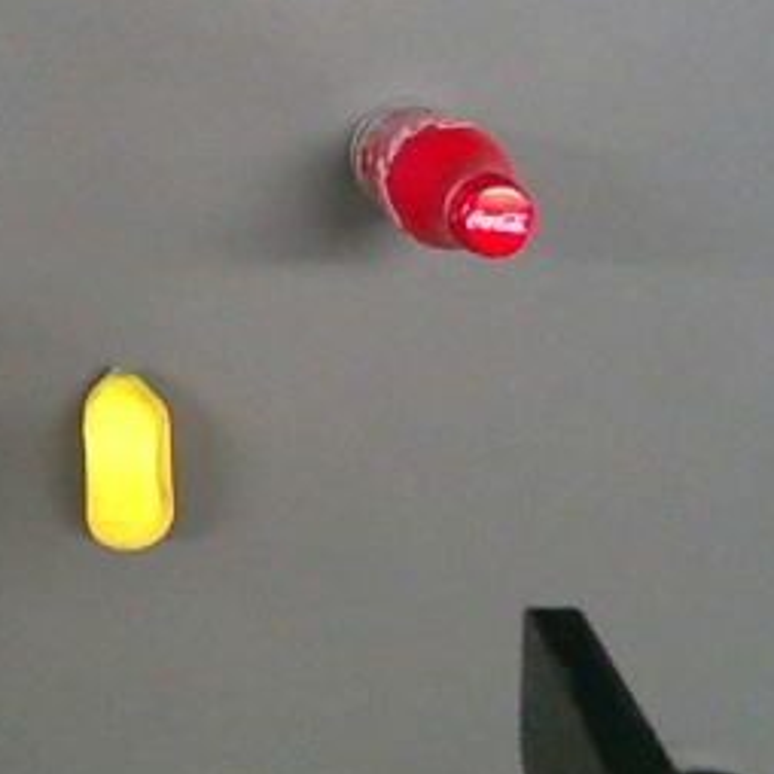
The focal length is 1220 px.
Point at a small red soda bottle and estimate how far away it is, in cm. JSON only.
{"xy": [446, 187], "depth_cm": 45.5}
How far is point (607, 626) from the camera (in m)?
0.662
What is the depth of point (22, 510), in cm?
62.6
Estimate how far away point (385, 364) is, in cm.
62.0
